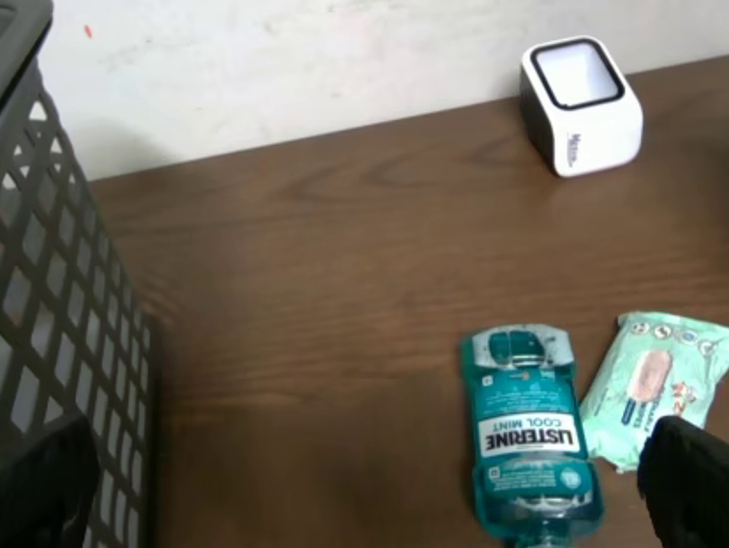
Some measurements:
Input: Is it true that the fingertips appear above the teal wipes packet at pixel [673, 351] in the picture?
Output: no
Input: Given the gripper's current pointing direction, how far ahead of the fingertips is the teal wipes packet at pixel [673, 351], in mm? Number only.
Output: 234
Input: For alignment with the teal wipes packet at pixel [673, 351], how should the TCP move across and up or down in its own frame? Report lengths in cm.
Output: 20.3 right; 15.4 down
